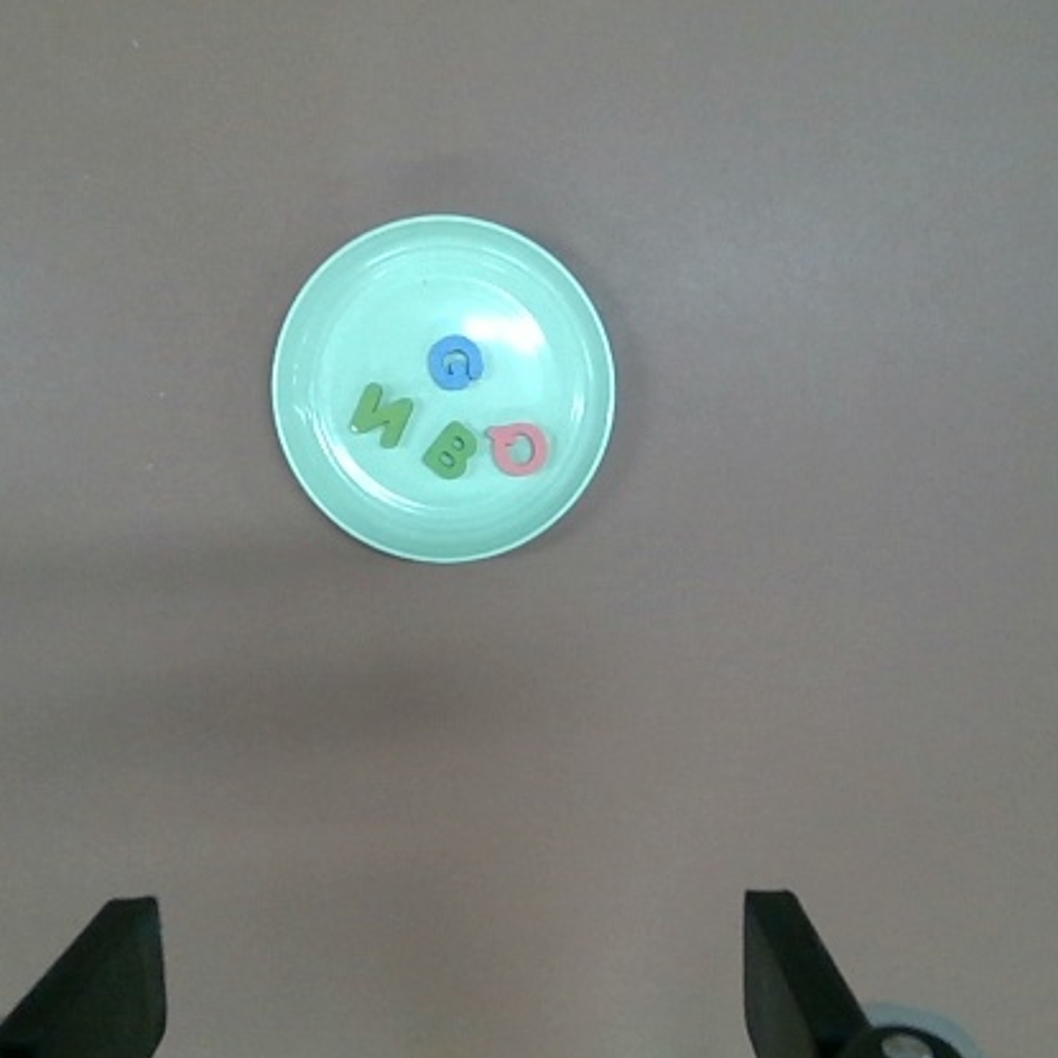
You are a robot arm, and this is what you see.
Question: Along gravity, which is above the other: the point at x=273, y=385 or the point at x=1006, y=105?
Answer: The point at x=273, y=385 is higher.

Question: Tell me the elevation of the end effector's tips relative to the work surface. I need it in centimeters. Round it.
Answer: The drop is 45 centimetres.

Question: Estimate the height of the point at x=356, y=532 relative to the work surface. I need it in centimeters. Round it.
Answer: Its height is 2 centimetres.

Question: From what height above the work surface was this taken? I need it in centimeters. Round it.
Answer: The camera is at 60 centimetres.

